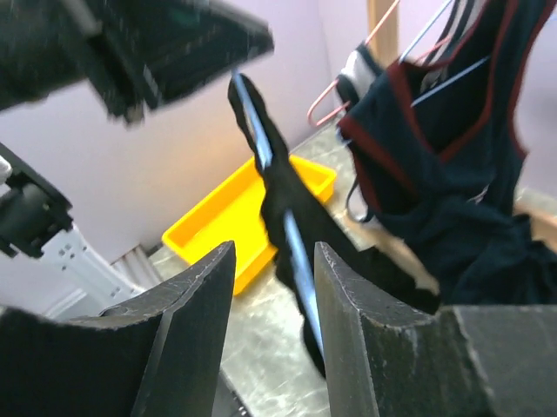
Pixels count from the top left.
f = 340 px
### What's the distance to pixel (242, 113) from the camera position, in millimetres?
~218mm

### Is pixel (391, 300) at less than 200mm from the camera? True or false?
true

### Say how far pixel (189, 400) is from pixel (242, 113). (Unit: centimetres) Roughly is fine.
~17cm

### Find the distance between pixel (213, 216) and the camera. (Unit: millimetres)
~880mm

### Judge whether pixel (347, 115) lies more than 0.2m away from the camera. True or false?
true

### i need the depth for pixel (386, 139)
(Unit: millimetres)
~421mm

